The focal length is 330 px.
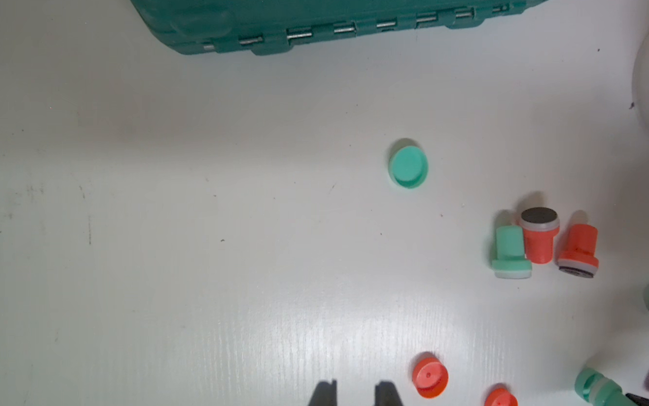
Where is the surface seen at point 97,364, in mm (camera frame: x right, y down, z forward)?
(-132, 89, 203)

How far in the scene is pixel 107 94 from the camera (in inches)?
7.59

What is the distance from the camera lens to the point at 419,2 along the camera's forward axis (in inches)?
6.77

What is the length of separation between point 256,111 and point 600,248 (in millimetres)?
290

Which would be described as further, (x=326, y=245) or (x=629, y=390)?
(x=629, y=390)

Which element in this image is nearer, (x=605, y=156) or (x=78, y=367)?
(x=78, y=367)

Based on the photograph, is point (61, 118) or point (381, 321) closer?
point (61, 118)

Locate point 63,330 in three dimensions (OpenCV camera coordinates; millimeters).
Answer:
(-147, 68, 200)

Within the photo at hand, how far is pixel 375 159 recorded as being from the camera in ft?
0.71

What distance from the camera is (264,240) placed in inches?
8.31

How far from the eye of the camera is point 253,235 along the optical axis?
0.689 feet

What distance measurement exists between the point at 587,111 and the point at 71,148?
347mm

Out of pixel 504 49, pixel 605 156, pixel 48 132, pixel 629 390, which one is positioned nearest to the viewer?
pixel 48 132

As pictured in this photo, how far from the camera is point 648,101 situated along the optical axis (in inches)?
9.26

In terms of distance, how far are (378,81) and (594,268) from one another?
20.7 cm

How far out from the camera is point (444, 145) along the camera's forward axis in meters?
0.22

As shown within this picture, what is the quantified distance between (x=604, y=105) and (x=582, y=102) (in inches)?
0.87

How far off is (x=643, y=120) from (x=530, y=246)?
5.80 inches

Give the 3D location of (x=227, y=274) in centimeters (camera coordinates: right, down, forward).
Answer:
(-5.9, 4.2, 21.0)

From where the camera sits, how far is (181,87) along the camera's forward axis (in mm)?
198

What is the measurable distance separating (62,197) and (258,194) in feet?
0.34

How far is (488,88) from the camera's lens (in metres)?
0.22

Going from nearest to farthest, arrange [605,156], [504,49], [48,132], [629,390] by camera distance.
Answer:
[48,132] < [504,49] < [605,156] < [629,390]
